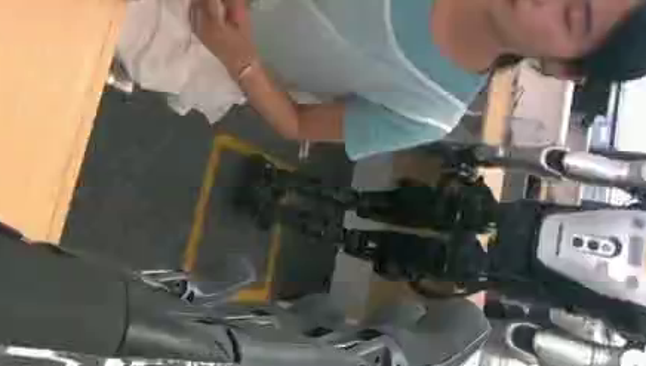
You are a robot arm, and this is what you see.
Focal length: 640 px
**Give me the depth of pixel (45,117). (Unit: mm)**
591

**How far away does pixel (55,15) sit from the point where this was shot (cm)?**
58.5

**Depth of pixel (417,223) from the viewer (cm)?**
215.9

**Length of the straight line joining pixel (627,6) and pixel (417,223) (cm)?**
140.9

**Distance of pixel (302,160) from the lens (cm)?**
276.0

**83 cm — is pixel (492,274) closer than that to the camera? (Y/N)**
N

